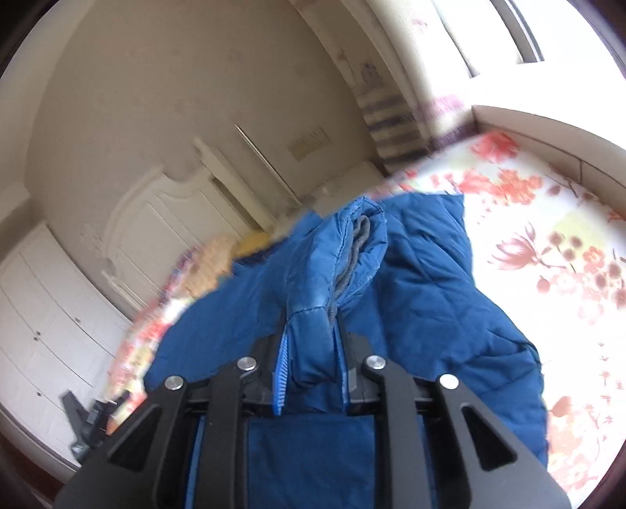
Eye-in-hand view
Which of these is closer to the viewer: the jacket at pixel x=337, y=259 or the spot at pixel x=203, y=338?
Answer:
the jacket at pixel x=337, y=259
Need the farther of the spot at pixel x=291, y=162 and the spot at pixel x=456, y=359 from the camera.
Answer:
the spot at pixel x=291, y=162
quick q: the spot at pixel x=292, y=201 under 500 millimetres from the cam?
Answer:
nope
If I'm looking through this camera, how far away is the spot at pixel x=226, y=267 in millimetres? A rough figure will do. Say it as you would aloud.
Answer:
one thousand fifty-four millimetres
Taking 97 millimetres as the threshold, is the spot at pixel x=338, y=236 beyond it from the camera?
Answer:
yep
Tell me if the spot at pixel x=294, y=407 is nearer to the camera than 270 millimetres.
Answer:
yep
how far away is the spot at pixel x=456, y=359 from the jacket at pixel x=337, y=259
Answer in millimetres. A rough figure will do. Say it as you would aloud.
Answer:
ninety-seven millimetres
